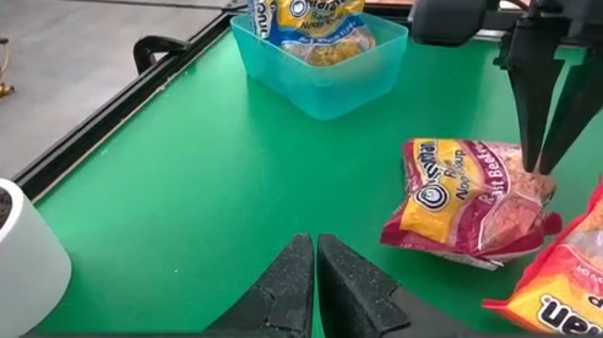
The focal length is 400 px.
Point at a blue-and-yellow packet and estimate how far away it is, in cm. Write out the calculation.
Position in the image: (319, 30)
Opposite edges: (269, 37), (360, 18)
Apparent size = sqrt((360 - 269)**2 + (37 - 18)**2) = 93 px
Actual size ~ 10.3 cm
Distance from the camera = focal length * actual size / apparent size = 400 * 10.3 / 93 = 44.3 cm
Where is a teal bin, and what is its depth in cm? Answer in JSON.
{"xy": [327, 90], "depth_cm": 38.9}
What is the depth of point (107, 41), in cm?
287.0
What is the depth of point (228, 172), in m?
0.38
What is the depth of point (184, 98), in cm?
48.5
